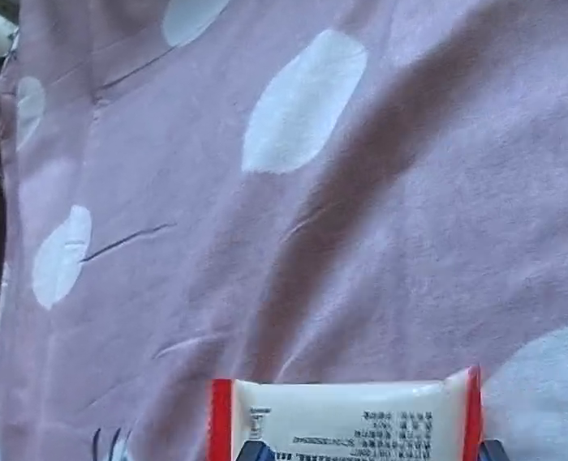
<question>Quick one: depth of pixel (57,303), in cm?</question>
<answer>Roughly 29.2 centimeters.</answer>
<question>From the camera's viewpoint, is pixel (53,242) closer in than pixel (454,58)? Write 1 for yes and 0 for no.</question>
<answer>0</answer>
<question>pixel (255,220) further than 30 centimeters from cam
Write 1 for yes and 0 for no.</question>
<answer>0</answer>
